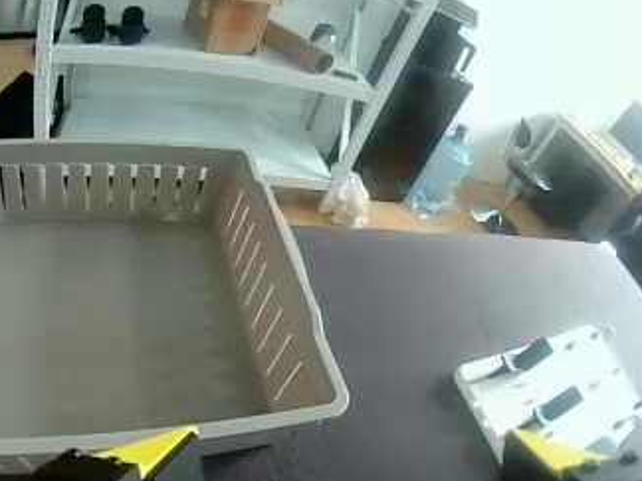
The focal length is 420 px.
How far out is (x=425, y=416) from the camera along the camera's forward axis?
30.3 cm

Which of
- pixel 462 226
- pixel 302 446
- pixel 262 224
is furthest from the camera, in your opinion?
pixel 462 226

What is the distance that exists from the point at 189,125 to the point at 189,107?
0.490 feet

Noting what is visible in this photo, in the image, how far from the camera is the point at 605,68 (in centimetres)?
211.0

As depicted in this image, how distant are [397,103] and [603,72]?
1710 mm

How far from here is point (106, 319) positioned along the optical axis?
266mm

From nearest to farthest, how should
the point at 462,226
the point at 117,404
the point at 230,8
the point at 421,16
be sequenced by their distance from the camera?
the point at 117,404 < the point at 230,8 < the point at 421,16 < the point at 462,226

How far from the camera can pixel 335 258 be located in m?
0.41

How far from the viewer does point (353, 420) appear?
280mm

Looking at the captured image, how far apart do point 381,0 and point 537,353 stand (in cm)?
163.3

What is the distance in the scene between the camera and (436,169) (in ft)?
6.32

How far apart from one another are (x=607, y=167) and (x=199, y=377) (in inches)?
94.60

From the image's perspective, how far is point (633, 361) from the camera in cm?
48.5

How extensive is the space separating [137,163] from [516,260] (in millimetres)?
496

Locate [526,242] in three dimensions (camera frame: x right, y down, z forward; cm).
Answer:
(32.3, -0.2, 60.4)

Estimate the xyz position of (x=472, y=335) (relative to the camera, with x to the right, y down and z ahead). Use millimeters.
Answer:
(154, 95, 395)

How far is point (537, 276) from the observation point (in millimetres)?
541

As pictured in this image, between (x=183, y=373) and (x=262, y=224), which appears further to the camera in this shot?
(x=262, y=224)

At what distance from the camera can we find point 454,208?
87.35 inches

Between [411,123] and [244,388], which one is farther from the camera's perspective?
[411,123]

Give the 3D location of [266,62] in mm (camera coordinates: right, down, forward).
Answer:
(-180, -575, 1249)

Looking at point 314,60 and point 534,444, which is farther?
point 314,60

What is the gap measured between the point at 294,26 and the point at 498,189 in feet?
5.95
